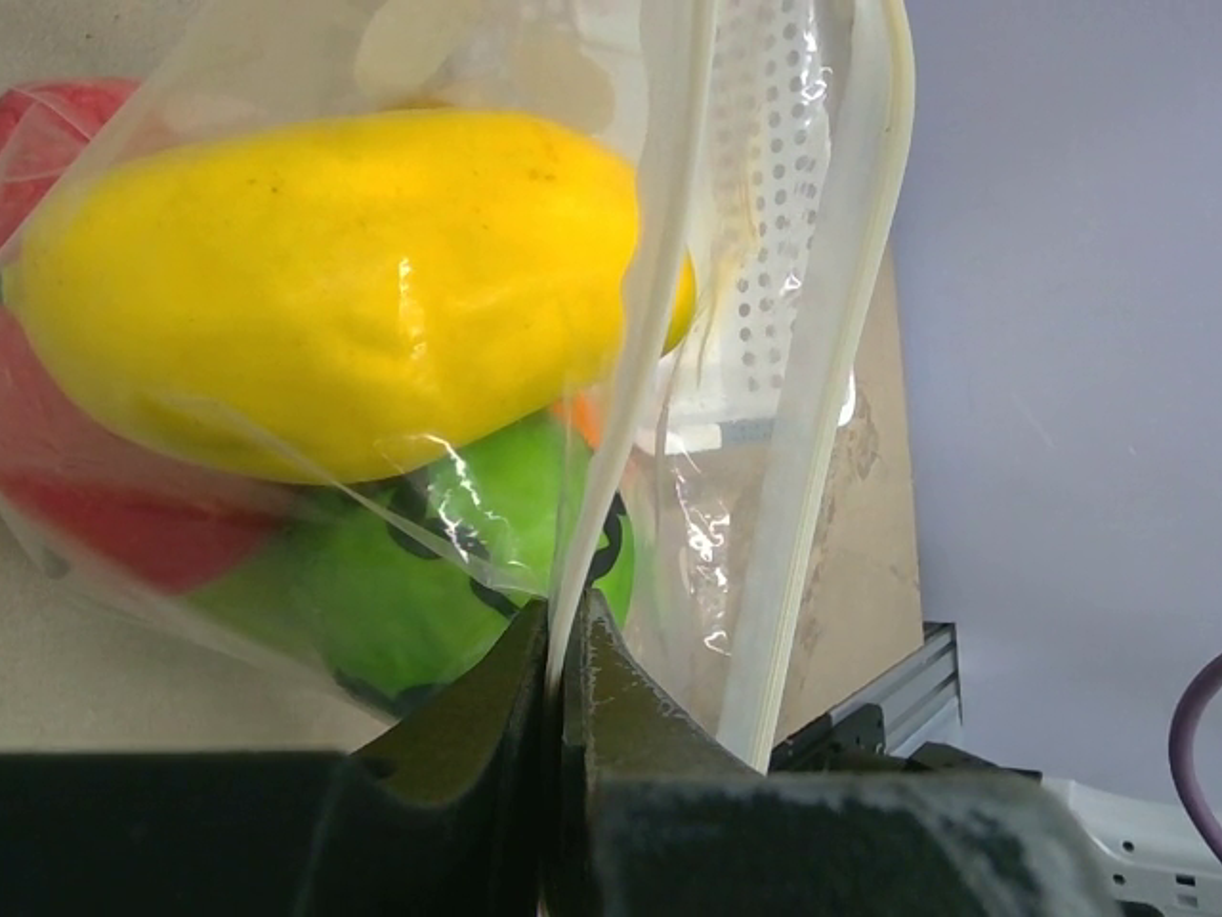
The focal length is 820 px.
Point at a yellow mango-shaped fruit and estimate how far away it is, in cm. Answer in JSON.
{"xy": [310, 297], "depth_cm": 13.5}
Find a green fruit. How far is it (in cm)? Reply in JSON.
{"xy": [348, 597], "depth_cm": 17.6}
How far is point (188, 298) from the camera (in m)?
0.135
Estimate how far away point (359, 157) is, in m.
0.141
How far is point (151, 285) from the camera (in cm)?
13.5
